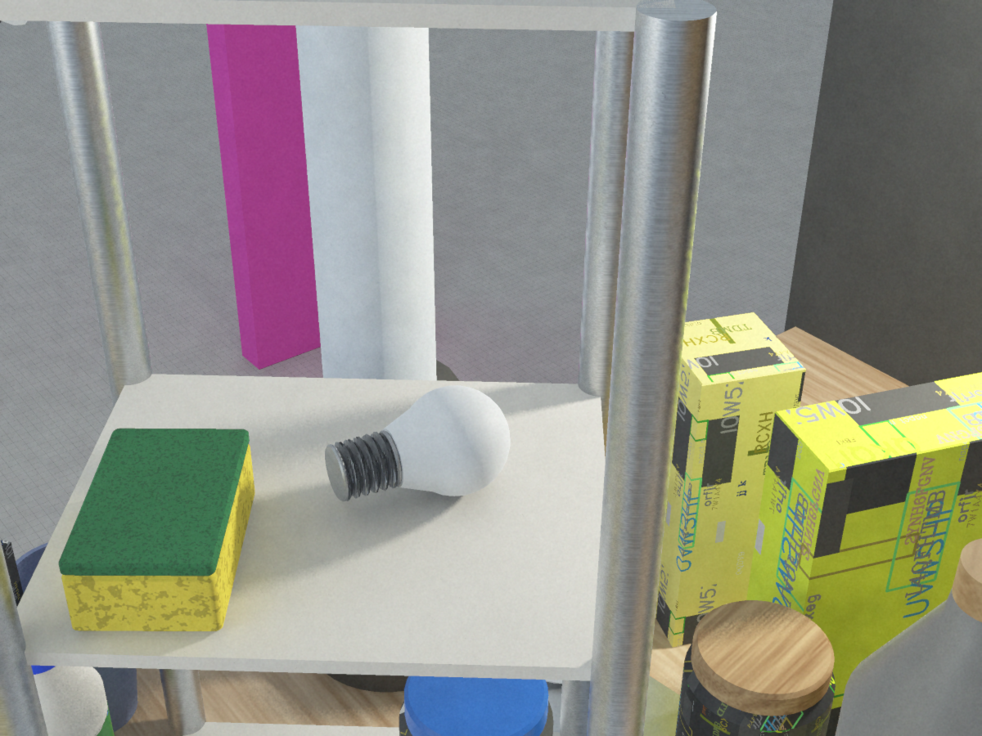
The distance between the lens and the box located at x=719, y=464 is 79.2 centimeters.
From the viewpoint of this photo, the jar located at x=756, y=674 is 65.5 centimeters away.
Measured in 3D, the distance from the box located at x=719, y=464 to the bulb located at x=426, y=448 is 29.0 centimeters.
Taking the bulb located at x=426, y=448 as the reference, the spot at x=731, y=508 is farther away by 26.0 centimeters.
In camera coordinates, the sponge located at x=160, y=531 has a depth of 50.6 centimeters.
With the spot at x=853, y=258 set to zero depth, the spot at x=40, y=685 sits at -47.3 centimeters.
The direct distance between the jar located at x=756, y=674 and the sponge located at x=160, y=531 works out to 31.1 centimeters.
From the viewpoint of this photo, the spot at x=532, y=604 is 52.5 centimeters away.
